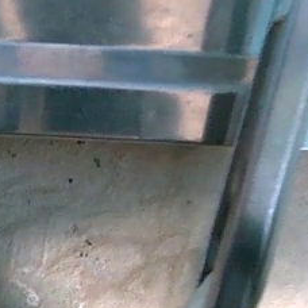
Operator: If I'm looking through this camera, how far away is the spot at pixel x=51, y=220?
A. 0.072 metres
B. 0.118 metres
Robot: B
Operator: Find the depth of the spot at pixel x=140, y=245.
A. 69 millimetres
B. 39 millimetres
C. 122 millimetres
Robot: C
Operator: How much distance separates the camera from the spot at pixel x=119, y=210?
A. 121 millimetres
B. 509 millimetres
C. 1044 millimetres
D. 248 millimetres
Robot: A
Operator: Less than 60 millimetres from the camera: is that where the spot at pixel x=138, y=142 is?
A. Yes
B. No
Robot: B
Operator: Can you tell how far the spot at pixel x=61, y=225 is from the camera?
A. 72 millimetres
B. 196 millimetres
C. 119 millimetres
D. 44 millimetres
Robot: C
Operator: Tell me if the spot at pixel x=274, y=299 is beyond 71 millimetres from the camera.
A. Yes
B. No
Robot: A
